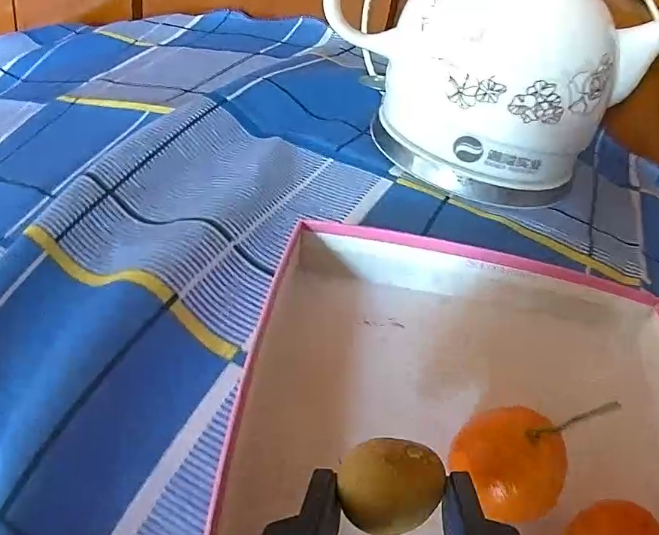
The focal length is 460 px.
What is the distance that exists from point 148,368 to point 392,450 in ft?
0.35

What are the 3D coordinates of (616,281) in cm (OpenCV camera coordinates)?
(16.8, 0.1, 23.7)

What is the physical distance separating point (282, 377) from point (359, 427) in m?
0.03

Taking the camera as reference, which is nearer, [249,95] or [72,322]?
[72,322]

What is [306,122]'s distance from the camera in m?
0.32

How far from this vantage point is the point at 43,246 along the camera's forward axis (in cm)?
20.4

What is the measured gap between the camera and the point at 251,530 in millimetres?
128

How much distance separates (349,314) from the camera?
0.20m

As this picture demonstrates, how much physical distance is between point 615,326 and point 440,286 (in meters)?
0.10

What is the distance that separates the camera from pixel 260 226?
0.774 ft

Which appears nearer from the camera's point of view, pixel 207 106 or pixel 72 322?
pixel 72 322

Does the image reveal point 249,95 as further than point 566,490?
Yes

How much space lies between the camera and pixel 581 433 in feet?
0.54

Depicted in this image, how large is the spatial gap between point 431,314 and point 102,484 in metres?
0.15

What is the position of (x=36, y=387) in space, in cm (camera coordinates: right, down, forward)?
(-11.2, 3.8, 14.5)

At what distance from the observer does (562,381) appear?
18.4cm

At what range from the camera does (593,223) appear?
28.3 centimetres

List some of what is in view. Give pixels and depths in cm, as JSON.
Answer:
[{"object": "white electric kettle", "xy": [498, 65], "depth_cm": 22.8}, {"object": "brown-green kiwi", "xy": [391, 484], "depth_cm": 9.6}]
